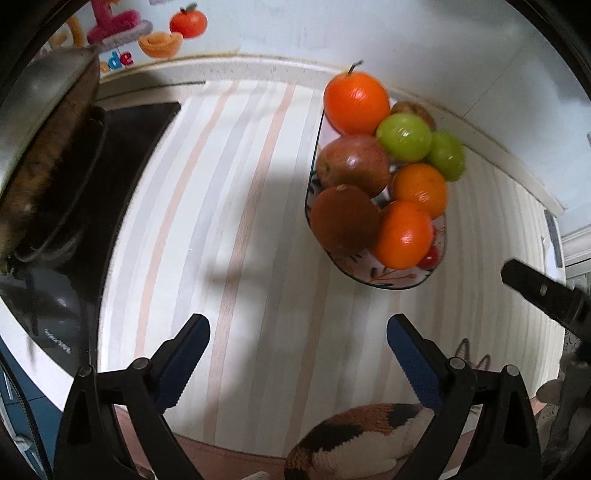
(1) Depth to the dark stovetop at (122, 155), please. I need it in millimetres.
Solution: 210mm
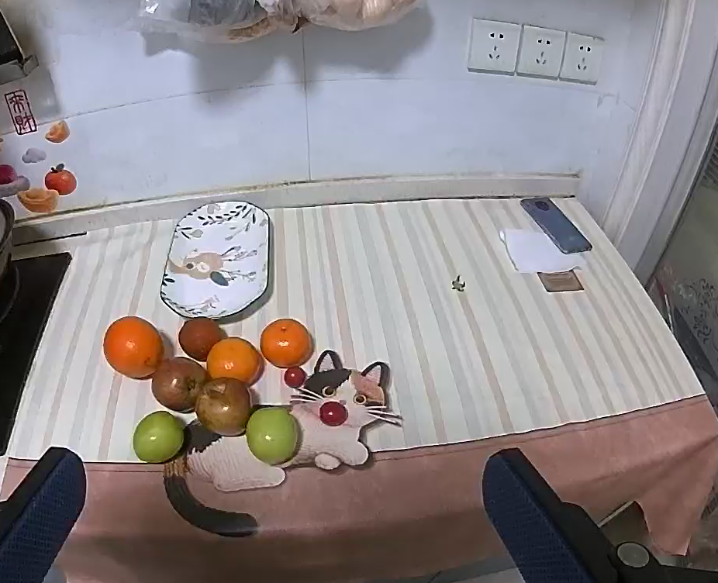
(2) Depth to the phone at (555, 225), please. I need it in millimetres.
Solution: 811mm
